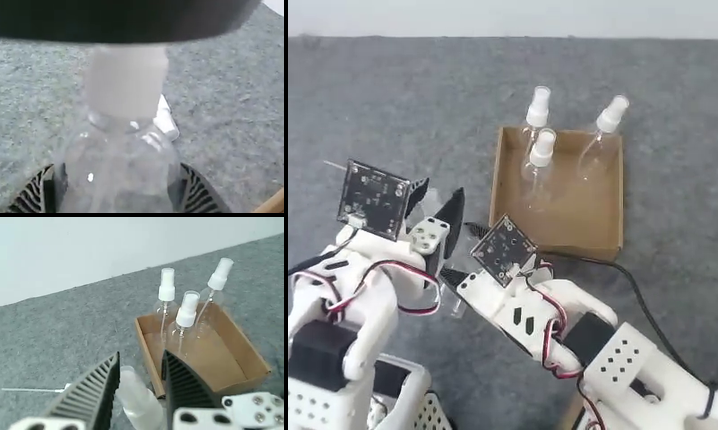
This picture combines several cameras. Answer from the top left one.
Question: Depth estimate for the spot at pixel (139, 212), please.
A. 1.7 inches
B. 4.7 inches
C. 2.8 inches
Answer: B. 4.7 inches

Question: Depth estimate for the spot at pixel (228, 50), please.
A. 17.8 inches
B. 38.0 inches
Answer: A. 17.8 inches

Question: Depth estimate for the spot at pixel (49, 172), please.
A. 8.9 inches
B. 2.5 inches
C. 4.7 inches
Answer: C. 4.7 inches

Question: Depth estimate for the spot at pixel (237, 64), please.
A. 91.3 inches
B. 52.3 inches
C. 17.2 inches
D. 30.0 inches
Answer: C. 17.2 inches

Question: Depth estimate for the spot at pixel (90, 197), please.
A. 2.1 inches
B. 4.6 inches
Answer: B. 4.6 inches

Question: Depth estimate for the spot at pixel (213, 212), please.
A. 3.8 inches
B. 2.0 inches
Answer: A. 3.8 inches

